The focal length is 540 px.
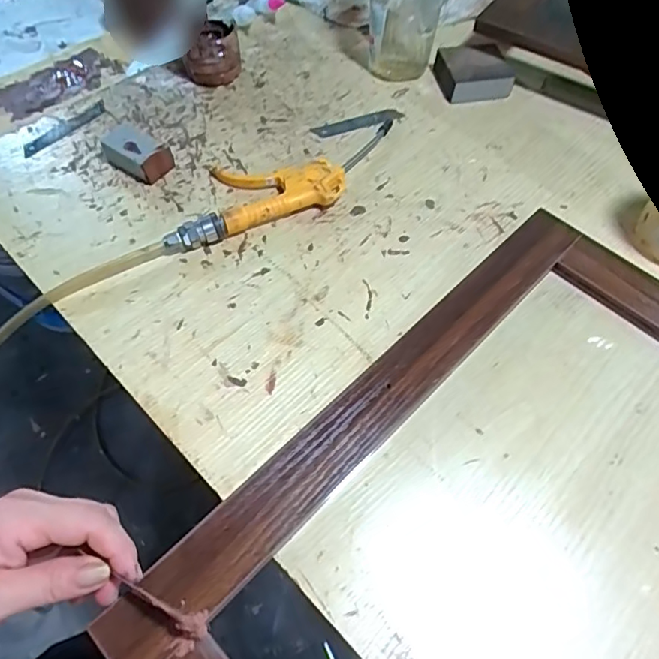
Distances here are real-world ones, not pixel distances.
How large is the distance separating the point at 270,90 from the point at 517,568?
51.5cm

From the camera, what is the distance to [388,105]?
1.913 ft

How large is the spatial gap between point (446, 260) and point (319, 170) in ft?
0.480

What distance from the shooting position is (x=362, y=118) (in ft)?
1.863

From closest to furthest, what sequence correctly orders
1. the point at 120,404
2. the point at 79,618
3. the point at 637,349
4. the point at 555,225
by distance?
the point at 637,349 < the point at 555,225 < the point at 79,618 < the point at 120,404

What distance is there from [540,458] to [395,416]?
105 mm

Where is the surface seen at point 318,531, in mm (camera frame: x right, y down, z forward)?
(-7, 131, 347)

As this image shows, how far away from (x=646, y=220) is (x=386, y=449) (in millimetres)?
318

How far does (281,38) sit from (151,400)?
476mm

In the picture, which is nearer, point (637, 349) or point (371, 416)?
point (371, 416)

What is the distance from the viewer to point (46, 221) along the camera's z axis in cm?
48.4

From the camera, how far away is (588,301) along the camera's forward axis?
450mm

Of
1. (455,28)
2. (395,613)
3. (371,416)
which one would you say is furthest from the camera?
(455,28)

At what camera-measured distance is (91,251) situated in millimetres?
463

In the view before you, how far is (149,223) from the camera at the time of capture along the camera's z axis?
0.488 m

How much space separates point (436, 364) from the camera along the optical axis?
39.8 centimetres

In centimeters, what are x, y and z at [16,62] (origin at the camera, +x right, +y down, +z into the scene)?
(-36.6, -31.2, 62.6)

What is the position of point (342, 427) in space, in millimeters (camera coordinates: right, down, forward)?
(9, 68, 370)

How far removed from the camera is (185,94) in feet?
1.889

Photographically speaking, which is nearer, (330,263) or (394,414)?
(394,414)

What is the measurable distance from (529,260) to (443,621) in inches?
11.25

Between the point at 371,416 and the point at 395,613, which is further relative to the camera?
the point at 371,416

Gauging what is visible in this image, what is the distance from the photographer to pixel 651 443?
15.14 inches
